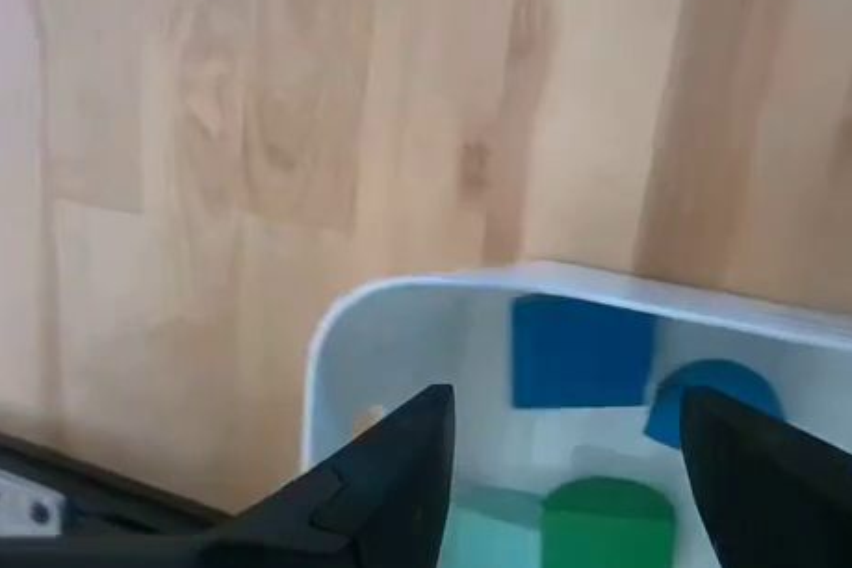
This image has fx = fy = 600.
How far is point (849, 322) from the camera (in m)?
0.165
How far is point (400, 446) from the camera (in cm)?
7.8
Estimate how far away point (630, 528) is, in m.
0.180
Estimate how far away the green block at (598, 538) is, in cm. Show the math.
True span ≈ 3.9 cm
Edges: (543, 533), (674, 545)
Apparent span = √((674 - 543)² + (545 - 533)²) = 132 px
Depth = focal length · true span / apparent span = 600 · 3.9 / 132 = 17.7 cm
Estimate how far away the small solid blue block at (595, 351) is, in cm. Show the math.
True span ≈ 3.9 cm
Edges: (513, 351), (652, 351)
Apparent span = 652 - 513 = 139 px
Depth = focal length · true span / apparent span = 600 · 3.9 / 139 = 16.8 cm
